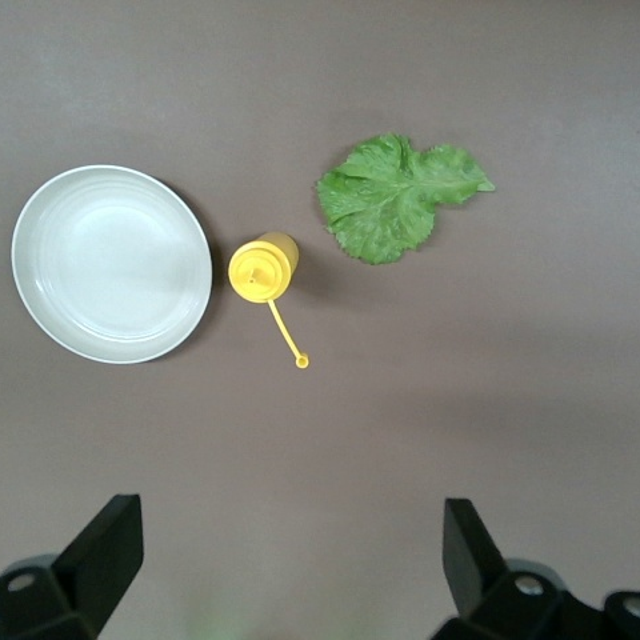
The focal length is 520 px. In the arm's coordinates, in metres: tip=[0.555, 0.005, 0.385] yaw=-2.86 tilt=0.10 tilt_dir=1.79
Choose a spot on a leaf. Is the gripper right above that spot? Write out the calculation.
Leaf: at (379, 199)
Where the gripper would land: (319, 300)
Gap right in the picture: about 0.061 m
Gap up in the picture: about 0.103 m
Picture right, in the arm's axes = (cos(yaw), sin(yaw)) = (cos(-2.86), sin(-2.86)) = (-0.961, -0.278)
Picture up, in the arm's axes = (-sin(yaw), cos(yaw)) = (0.278, -0.961)
Move = gap right * picture right + gap up * picture up = 0.061 * (-0.961, -0.278) + 0.103 * (0.278, -0.961) = (-0.030, -0.116) m
Goal = tip + move = (0.555, 0.005) + (-0.030, -0.116) = (0.525, -0.111) m
Distance to move = sqrt((-0.030)^2 + (-0.116)^2) = 0.120 m
Lined up (within 0.02 m)? 0.120 >= 0.02, so no
